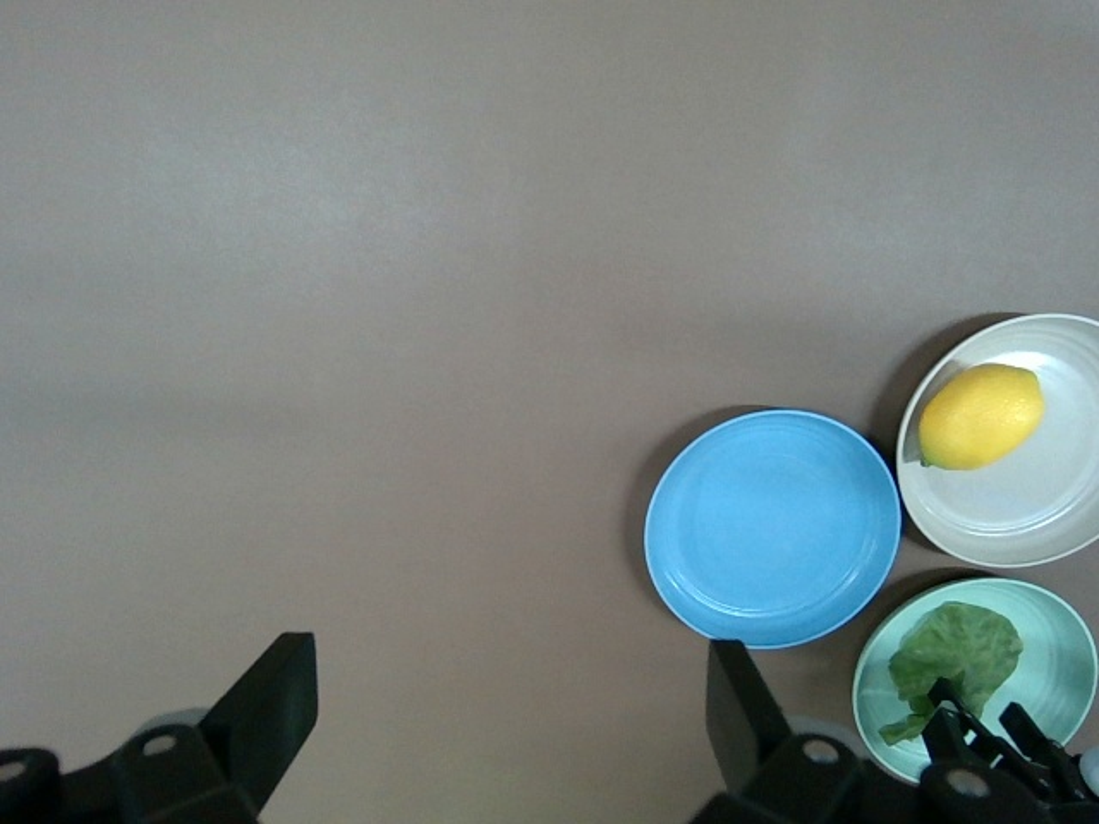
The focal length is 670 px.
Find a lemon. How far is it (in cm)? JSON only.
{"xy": [981, 418], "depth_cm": 44.9}
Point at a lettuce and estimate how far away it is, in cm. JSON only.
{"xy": [955, 656], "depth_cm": 54.6}
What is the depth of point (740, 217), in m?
0.48
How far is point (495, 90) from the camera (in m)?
0.46
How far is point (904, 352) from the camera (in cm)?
50.3
